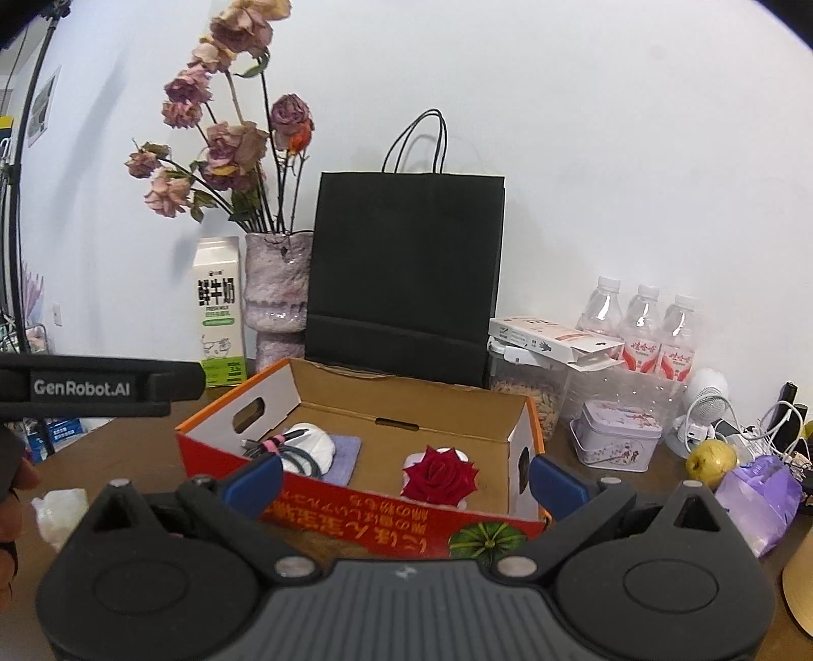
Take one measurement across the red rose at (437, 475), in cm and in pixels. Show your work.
Real span: about 5.8 cm
Endpoints: (405, 472), (474, 479)
Span in pixels = sqrt((474 - 405)^2 + (479 - 472)^2) = 69 px
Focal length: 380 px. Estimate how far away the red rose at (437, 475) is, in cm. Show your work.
Distance = focal length * real span / span in pixels = 380 * 5.8 / 69 = 31.9 cm
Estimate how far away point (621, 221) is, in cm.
44.9
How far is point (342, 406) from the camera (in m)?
0.512
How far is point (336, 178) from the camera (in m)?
0.455
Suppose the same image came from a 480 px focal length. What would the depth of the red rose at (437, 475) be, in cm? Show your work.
Distance = focal length * real span / span in pixels = 480 * 5.8 / 69 = 40.3 cm
